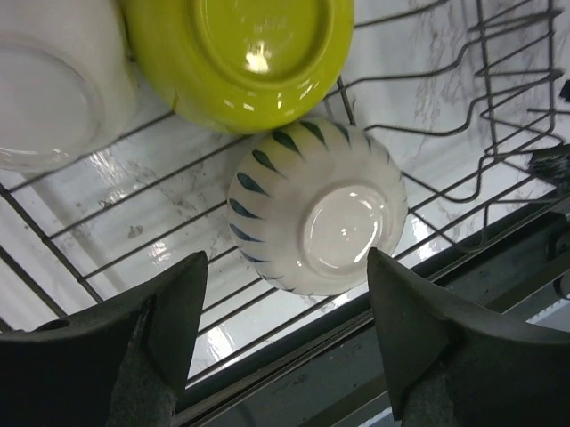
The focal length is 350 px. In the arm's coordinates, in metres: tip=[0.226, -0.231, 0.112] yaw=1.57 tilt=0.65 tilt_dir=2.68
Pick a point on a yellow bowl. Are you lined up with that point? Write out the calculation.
Yellow bowl: at (238, 66)
Spot straight below the gripper: (264, 231)
Offset right in the image ≈ -0.012 m
Offset up in the image ≈ 0.078 m
Image right, in the arm's axes = (cos(yaw), sin(yaw)) = (cos(1.57), sin(1.57)) = (0.001, 1.000)
Image up, in the arm's axes = (-sin(yaw), cos(yaw)) = (-1.000, 0.001)
Move = offset right × image right + offset up × image up = -0.012 × (0.001, 1.000) + 0.078 × (-1.000, 0.001) = (-0.078, -0.012) m
Target = tip + move = (0.226, -0.231) + (-0.078, -0.012) = (0.148, -0.243) m
Distance to move = √((-0.078)² + (-0.012)²) = 0.079 m
Lined up (within 0.02 m)? 0.079 ≥ 0.02, so no
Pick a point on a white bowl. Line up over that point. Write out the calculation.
White bowl: at (317, 195)
Spot straight below the gripper: (264, 231)
Offset right in the image ≈ 0.025 m
Offset up in the image ≈ 0.020 m
Image right, in the arm's axes = (cos(yaw), sin(yaw)) = (cos(1.57), sin(1.57)) = (0.001, 1.000)
Image up, in the arm's axes = (-sin(yaw), cos(yaw)) = (-1.000, 0.001)
Move = offset right × image right + offset up × image up = 0.025 × (0.001, 1.000) + 0.020 × (-1.000, 0.001) = (-0.020, 0.025) m
Target = tip + move = (0.226, -0.231) + (-0.020, 0.025) = (0.206, -0.206) m
Distance to move = √((-0.020)² + 0.025²) = 0.032 m
Lined up already (within 0.02 m)? 0.032 ≥ 0.02, so no
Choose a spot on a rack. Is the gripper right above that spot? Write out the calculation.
Rack: at (511, 138)
Spot straight below the gripper: (264, 231)
Offset right in the image ≈ 0.243 m
Offset up in the image ≈ 0.035 m
Image right, in the arm's axes = (cos(yaw), sin(yaw)) = (cos(1.57), sin(1.57)) = (0.001, 1.000)
Image up, in the arm's axes = (-sin(yaw), cos(yaw)) = (-1.000, 0.001)
Move = offset right × image right + offset up × image up = 0.243 × (0.001, 1.000) + 0.035 × (-1.000, 0.001) = (-0.035, 0.243) m
Target = tip + move = (0.226, -0.231) + (-0.035, 0.243) = (0.191, 0.012) m
Distance to move = √((-0.035)² + 0.243²) = 0.246 m
Lined up (within 0.02 m)? 0.246 ≥ 0.02, so no
